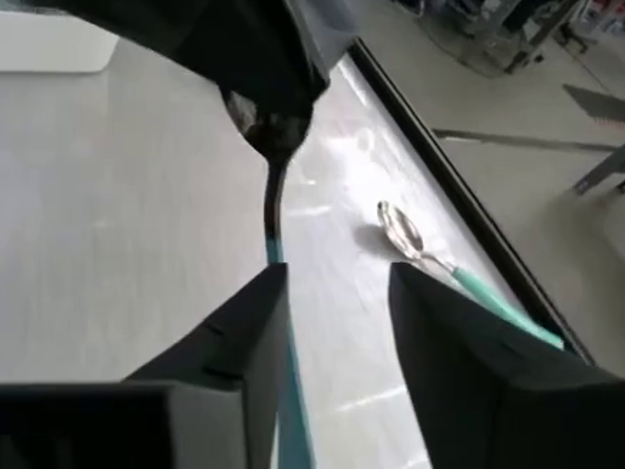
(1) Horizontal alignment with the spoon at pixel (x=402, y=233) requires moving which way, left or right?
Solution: That's right.
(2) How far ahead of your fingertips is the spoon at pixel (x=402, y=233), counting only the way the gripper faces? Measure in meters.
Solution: That'd be 0.268 m.
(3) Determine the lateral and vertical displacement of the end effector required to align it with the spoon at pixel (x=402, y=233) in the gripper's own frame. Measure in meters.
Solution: Go 0.070 m right and 0.103 m down.
